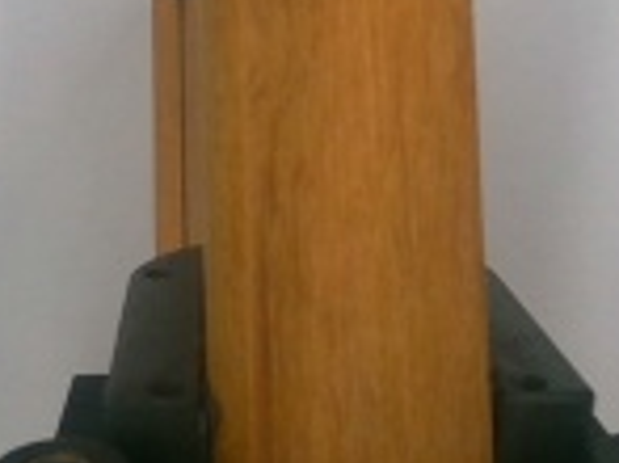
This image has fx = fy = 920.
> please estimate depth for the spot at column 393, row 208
The camera is separated from the spot at column 393, row 208 by 74mm.
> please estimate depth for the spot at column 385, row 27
The camera is separated from the spot at column 385, row 27 by 75mm.
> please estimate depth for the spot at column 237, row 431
The camera is separated from the spot at column 237, row 431 by 73mm.
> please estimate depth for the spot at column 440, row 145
The camera is separated from the spot at column 440, row 145 by 75mm.
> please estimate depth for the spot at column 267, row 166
The camera is separated from the spot at column 267, row 166 by 73mm.
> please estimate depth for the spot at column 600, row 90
The camera is separated from the spot at column 600, row 90 by 199mm.
